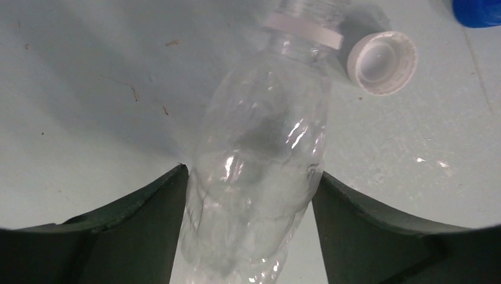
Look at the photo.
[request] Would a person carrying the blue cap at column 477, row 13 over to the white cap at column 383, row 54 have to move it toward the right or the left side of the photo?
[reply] left
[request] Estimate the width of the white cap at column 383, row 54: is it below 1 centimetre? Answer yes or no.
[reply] no
